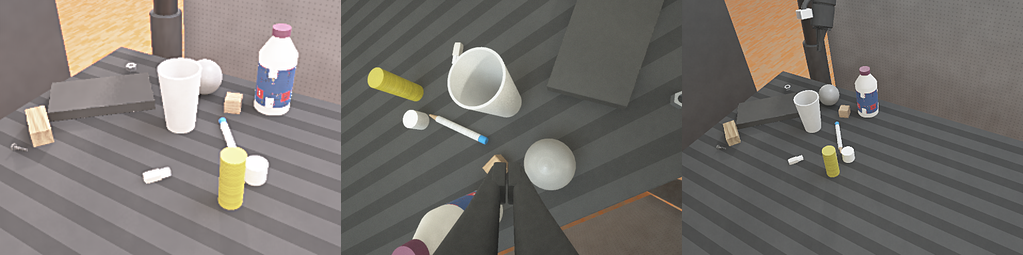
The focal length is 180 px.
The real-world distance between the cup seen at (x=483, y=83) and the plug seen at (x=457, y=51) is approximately one hundred eighteen millimetres.
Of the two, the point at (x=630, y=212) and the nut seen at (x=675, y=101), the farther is the point at (x=630, y=212).
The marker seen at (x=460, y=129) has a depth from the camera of three hundred thirteen millimetres.
